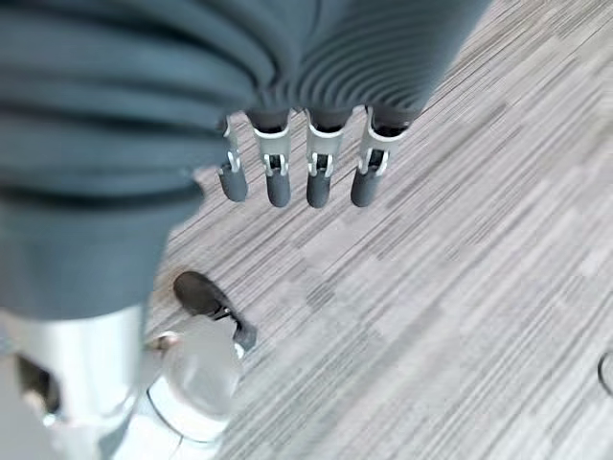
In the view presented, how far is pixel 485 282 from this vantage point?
0.635 meters

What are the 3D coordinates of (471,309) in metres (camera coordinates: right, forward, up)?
(0.368, 0.622, -0.132)

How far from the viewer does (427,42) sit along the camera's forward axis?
6.6 centimetres

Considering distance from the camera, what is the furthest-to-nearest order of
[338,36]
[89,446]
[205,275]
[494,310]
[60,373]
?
1. [494,310]
2. [205,275]
3. [89,446]
4. [60,373]
5. [338,36]

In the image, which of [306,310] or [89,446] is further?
[306,310]

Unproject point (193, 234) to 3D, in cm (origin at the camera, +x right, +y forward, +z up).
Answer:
(-18.7, 57.6, 2.0)

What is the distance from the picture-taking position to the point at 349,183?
0.635 metres

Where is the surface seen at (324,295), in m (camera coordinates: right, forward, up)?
(0.063, 0.591, -0.100)

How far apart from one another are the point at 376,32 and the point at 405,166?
647 mm

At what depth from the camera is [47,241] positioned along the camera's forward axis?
2.34 inches

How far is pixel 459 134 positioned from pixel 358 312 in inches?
18.23

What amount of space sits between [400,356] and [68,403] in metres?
0.584

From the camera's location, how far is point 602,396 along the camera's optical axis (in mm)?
626

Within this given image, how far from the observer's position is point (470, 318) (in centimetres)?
61.8

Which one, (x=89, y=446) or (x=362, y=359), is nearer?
(x=89, y=446)

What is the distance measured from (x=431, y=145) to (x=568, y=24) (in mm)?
567

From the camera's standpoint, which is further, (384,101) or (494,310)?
(494,310)

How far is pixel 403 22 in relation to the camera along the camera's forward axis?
62mm

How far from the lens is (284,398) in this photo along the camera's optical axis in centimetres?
55.4

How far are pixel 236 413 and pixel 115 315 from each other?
1.783ft

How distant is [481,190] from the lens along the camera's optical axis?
66.8 centimetres

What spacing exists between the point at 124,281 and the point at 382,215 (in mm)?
610

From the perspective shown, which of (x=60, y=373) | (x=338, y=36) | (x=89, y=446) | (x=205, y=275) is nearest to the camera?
(x=338, y=36)
